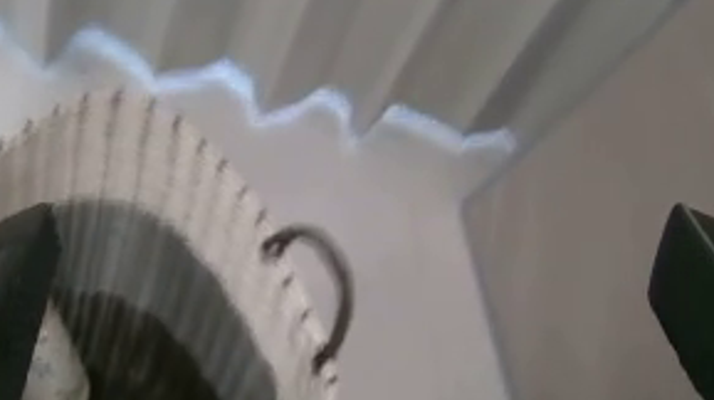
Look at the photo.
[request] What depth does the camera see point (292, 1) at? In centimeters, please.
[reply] about 137 centimeters
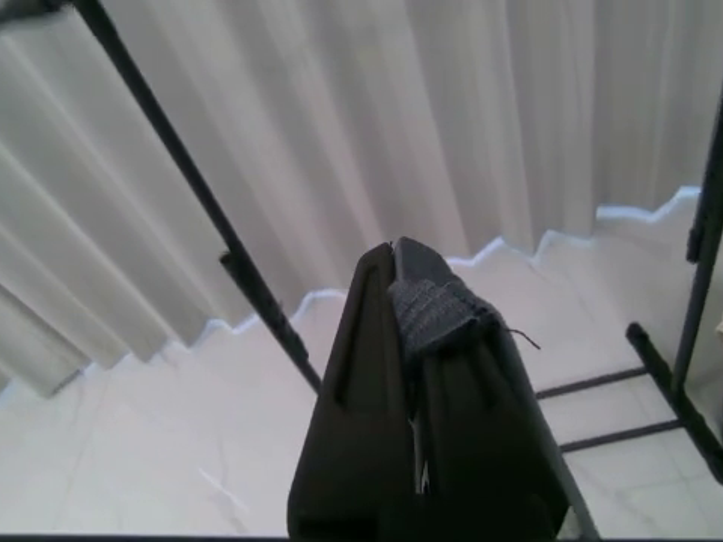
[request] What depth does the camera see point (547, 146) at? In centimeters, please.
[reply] about 134 centimeters
